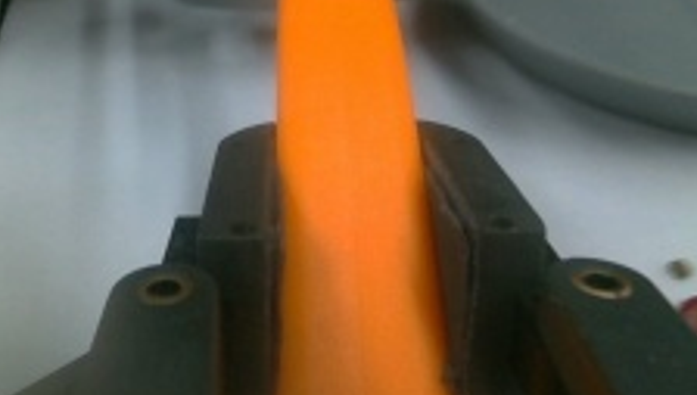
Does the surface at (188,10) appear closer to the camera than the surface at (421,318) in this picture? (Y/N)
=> N
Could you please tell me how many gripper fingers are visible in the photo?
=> There are two gripper fingers visible.
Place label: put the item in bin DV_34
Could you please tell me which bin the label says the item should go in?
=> The label says the item should go in bin DV_34.
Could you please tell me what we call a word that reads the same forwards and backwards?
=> A palindrome
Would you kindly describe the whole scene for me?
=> A dark two-fingered gripper is holding a long, bright orange object between its jaws. Behind it is a pale, whitish surface with part of a rounded grey object at the upper right. A few small items sit near the right edge, and the image is somewhat blurry.
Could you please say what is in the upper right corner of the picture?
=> Part of a rounded grey object
